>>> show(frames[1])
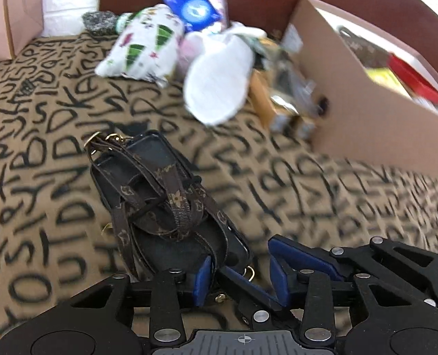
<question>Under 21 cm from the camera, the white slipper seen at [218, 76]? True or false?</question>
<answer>False.</answer>
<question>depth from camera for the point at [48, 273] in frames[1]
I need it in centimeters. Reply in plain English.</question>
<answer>The camera sees the point at [48, 273] in frames[1] at a depth of 14.9 cm.</answer>
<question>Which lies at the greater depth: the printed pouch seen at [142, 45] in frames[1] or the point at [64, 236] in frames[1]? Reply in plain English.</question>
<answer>Comparing the point at [64, 236] in frames[1] and the printed pouch seen at [142, 45] in frames[1], the more distant object is the printed pouch seen at [142, 45] in frames[1].</answer>
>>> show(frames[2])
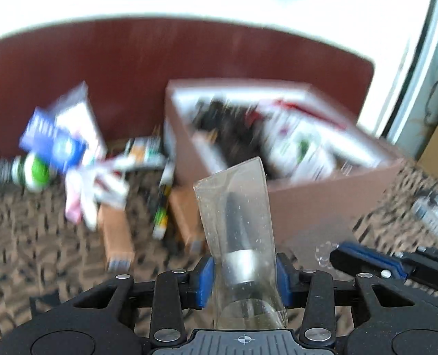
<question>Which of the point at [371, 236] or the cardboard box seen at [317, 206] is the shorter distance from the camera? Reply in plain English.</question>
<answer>Between the point at [371, 236] and the cardboard box seen at [317, 206], the one closer to the camera is the cardboard box seen at [317, 206].</answer>
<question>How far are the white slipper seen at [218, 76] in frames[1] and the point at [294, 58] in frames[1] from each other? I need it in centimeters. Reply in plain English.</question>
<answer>The distance from the white slipper seen at [218, 76] in frames[1] to the point at [294, 58] in frames[1] is 13.0 cm.</answer>
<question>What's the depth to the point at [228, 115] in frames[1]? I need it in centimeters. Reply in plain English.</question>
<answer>The z-distance from the camera to the point at [228, 115] in frames[1] is 27.6 cm.</answer>
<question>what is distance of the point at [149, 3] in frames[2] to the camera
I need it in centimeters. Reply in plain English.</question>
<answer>The image puts the point at [149, 3] in frames[2] at a depth of 32.7 cm.</answer>
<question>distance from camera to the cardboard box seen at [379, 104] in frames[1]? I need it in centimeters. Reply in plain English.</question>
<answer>The camera sees the cardboard box seen at [379, 104] in frames[1] at a depth of 20.9 cm.</answer>
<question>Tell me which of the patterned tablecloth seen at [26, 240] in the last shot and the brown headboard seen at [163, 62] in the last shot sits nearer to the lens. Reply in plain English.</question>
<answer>Checking the patterned tablecloth seen at [26, 240] in the last shot against the brown headboard seen at [163, 62] in the last shot, the one with less depth is the patterned tablecloth.</answer>
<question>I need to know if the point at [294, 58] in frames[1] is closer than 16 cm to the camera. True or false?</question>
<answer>False.</answer>
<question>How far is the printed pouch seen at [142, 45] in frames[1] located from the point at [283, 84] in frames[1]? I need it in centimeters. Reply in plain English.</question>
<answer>The straight-line distance between the printed pouch seen at [142, 45] in frames[1] and the point at [283, 84] in frames[1] is 16.7 cm.</answer>
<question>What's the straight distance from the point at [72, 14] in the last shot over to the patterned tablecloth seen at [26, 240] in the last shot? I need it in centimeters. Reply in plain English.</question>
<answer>The vector from the point at [72, 14] in the last shot to the patterned tablecloth seen at [26, 240] in the last shot has a length of 32.9 cm.</answer>
